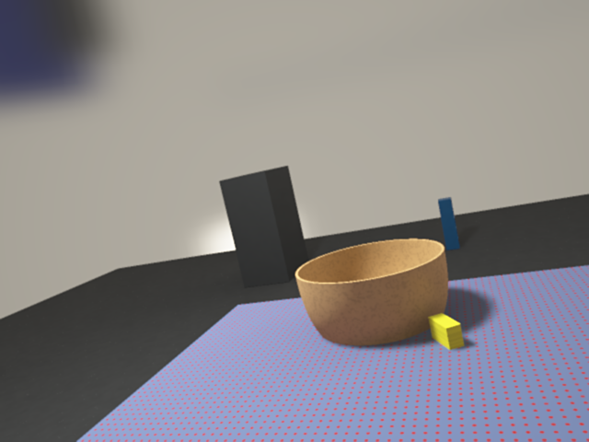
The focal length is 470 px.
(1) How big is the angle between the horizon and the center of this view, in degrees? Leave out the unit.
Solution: 7
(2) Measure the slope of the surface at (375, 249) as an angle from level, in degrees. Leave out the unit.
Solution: 89
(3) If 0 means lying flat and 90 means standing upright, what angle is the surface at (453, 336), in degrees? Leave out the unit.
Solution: 90
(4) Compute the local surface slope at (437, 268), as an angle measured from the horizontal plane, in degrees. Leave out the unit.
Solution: 89
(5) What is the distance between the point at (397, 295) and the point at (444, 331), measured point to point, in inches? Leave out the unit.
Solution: 3.1
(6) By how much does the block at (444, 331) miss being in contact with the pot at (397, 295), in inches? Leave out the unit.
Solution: 0.5
